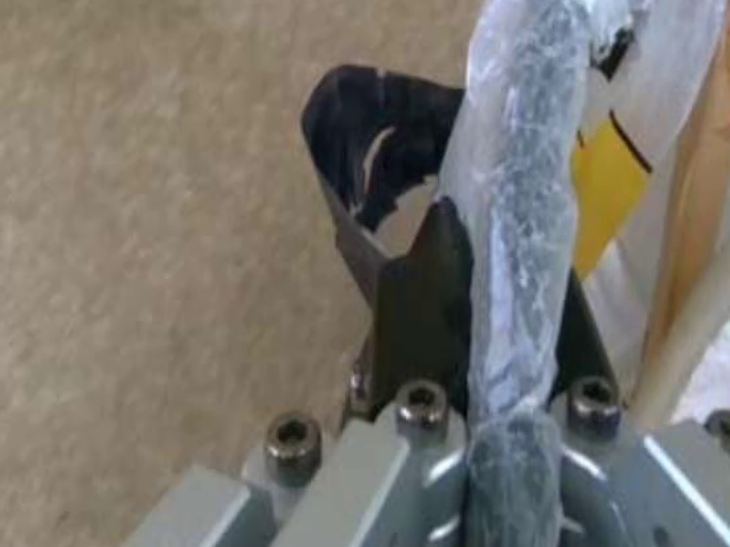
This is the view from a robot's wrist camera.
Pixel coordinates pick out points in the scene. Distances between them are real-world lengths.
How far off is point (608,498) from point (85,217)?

around 394 millimeters

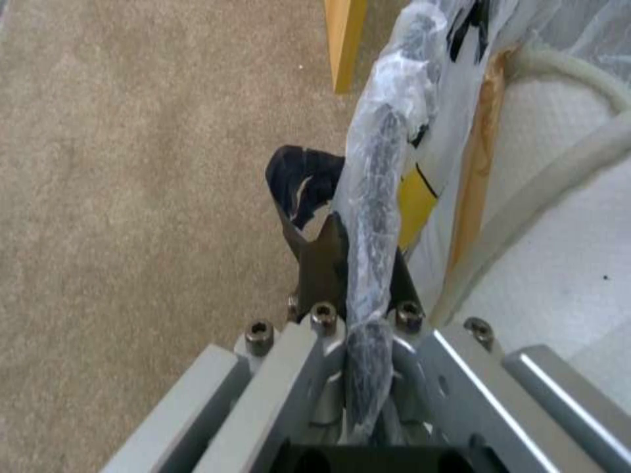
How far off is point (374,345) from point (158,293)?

around 403 millimeters

